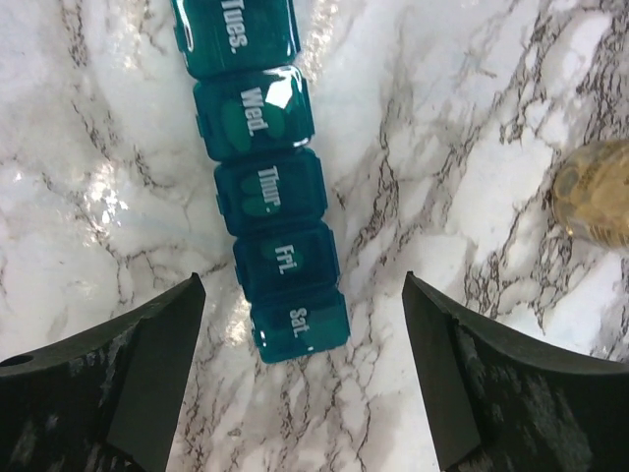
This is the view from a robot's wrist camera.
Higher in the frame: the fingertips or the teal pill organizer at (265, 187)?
The teal pill organizer at (265, 187)

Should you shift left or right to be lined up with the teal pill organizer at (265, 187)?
Left

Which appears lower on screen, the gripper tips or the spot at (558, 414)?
The spot at (558, 414)

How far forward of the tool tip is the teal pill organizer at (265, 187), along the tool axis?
Approx. 0.03 m

